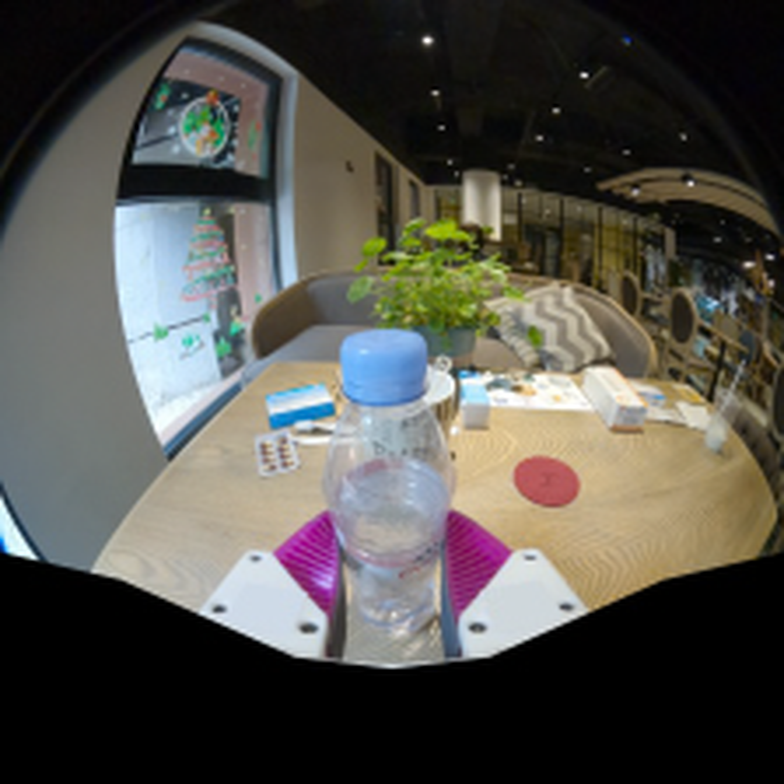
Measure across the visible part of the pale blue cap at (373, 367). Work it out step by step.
True size: about 2.6 cm
Opposite edges: (341, 367), (425, 367)
Apparent size = 425 - 341 = 84 px
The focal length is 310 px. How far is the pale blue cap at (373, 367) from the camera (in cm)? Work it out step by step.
Depth = focal length * true size / apparent size = 310 * 2.6 / 84 = 9.6 cm
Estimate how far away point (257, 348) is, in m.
1.199
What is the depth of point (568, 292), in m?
1.265
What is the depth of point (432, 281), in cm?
47.0
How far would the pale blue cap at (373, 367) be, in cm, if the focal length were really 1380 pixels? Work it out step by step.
Depth = focal length * true size / apparent size = 1380 * 2.6 / 84 = 42.7 cm
